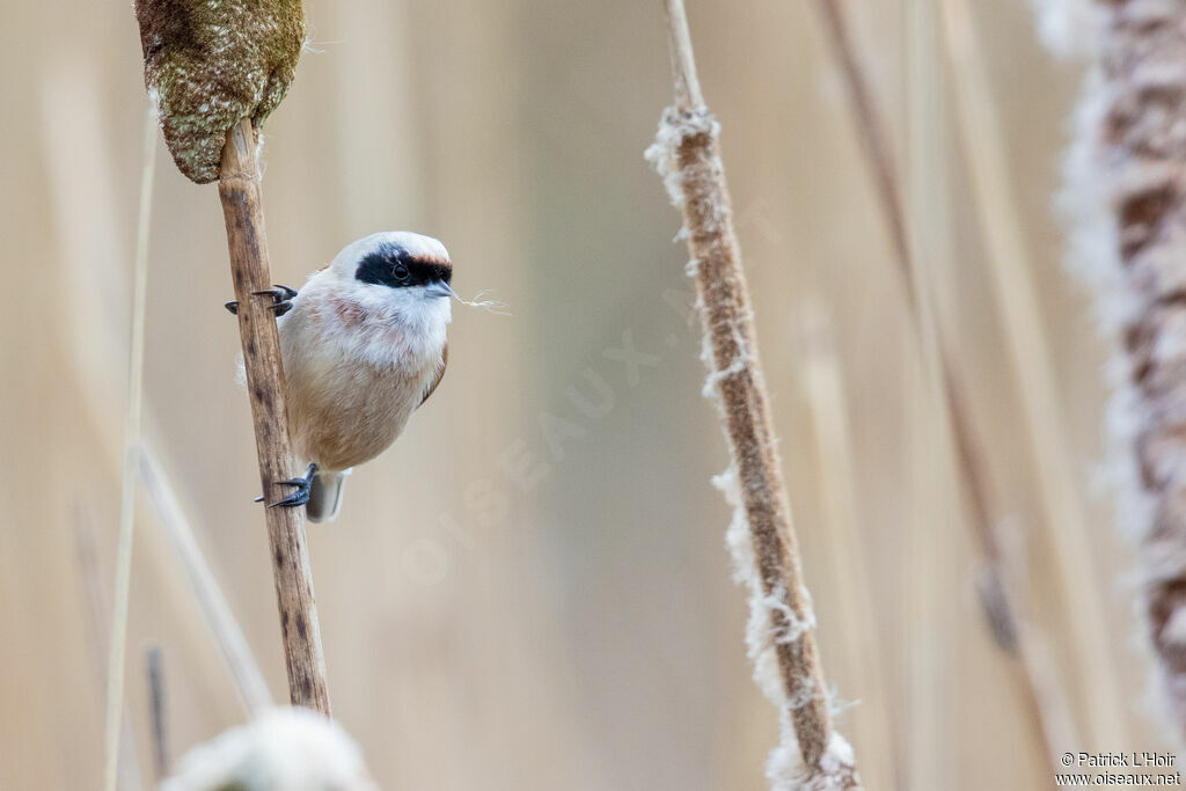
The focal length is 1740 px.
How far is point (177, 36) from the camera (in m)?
0.364
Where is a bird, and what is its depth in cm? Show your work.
Pixel: (358, 357)
Edge pixels: (306, 513), (405, 232)
Size in pixels = √((405 − 306)² + (513 − 232)²) = 298 px
Real size ≈ 8.9 cm
Depth = focal length × real size ÷ size in pixels = 1740 × 8.9 ÷ 298 = 52.0 cm
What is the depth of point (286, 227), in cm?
60.3
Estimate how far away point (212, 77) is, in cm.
36.8
